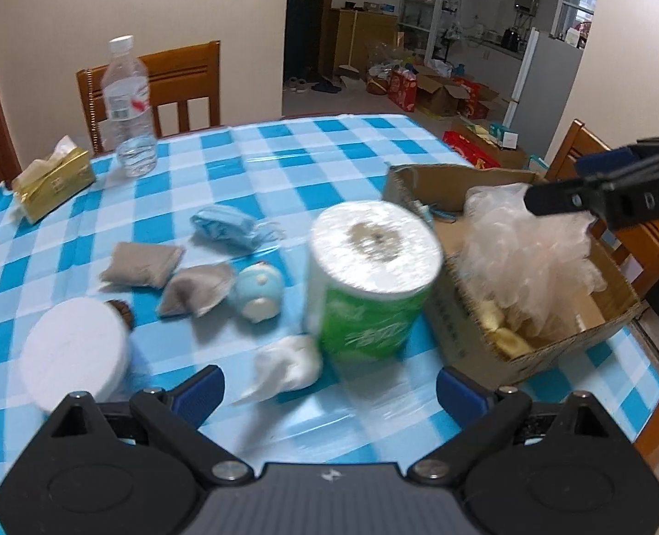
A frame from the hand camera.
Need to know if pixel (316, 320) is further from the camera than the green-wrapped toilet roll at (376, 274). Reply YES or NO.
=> YES
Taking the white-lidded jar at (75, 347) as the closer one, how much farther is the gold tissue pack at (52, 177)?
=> Approximately 18.3 centimeters
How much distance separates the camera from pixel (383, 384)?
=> Approximately 26.7 centimeters
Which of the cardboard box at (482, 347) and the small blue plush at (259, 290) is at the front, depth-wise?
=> The cardboard box
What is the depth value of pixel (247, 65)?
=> Approximately 173.1 centimeters
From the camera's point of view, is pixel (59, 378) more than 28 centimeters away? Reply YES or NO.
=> NO
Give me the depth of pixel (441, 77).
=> Approximately 282.0 centimeters
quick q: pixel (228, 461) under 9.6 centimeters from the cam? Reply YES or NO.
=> YES
